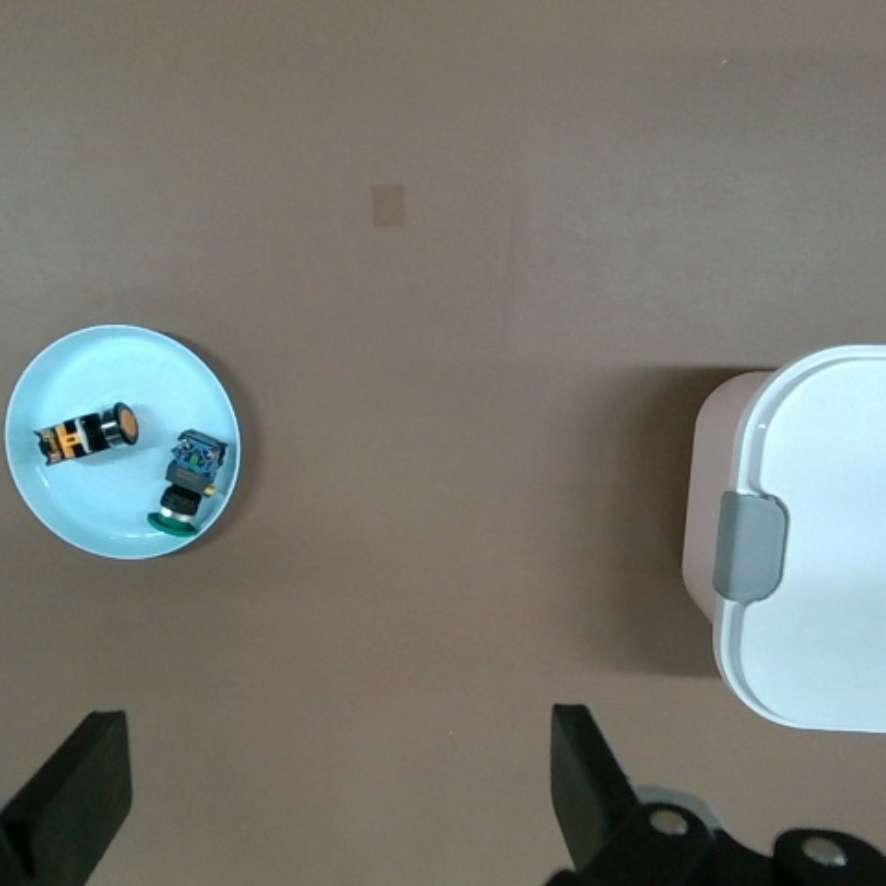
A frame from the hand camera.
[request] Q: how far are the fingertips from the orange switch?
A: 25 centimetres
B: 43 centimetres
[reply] B
